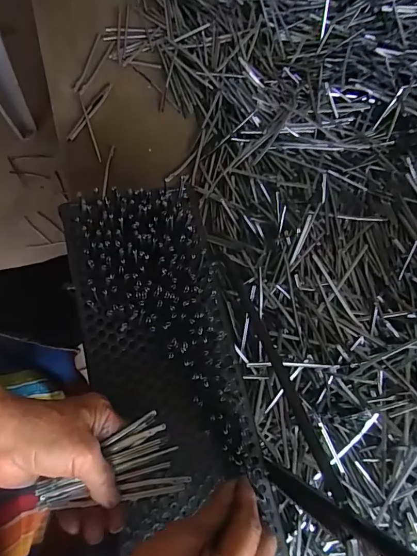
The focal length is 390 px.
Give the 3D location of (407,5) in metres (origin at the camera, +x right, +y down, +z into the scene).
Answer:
(0.296, -0.403, 0.578)

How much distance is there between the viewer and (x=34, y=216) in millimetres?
998

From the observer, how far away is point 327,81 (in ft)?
1.811

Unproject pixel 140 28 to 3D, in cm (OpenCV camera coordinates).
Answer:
(-10.3, -37.6, 58.7)

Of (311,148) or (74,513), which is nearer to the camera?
(74,513)

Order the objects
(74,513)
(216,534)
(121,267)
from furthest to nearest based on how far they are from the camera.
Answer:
(121,267)
(74,513)
(216,534)

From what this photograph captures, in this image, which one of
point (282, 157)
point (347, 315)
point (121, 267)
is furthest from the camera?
point (282, 157)

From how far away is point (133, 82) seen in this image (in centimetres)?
56.1

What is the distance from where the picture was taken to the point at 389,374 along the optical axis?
1.339ft

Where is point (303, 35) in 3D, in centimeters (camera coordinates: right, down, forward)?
(14.4, -36.8, 59.2)

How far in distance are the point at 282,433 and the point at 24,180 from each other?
0.948 meters

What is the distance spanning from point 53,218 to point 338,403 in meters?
0.865

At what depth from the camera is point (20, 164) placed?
3.430 feet

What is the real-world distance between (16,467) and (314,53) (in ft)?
2.066

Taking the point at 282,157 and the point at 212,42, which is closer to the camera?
the point at 282,157

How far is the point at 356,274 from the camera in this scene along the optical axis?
455 mm

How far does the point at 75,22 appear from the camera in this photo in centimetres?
54.9

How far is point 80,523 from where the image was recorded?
0.293 meters

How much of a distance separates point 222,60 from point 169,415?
1.593 ft

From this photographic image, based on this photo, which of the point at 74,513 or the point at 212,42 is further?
the point at 212,42

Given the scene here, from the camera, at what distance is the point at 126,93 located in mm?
556

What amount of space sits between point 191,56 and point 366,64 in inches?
9.91

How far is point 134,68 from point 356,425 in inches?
21.67
